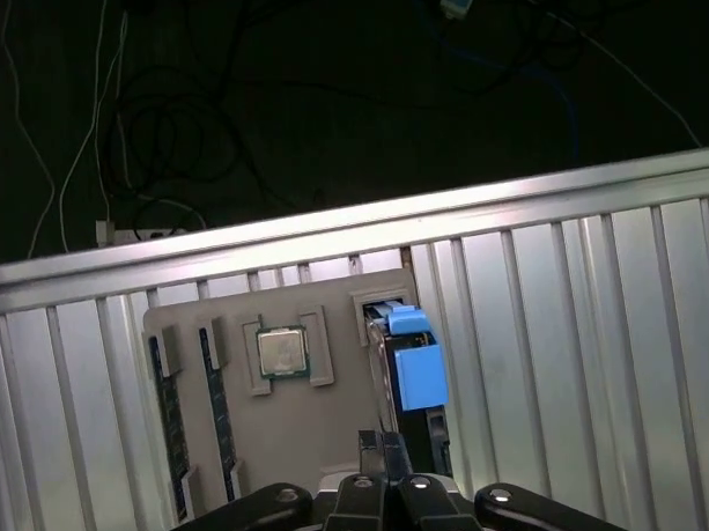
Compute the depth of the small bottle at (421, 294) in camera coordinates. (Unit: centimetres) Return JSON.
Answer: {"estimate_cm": null}
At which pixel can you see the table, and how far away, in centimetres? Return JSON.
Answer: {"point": [565, 339], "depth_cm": 35.6}
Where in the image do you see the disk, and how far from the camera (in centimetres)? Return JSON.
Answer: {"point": [420, 376], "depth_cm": 19.5}
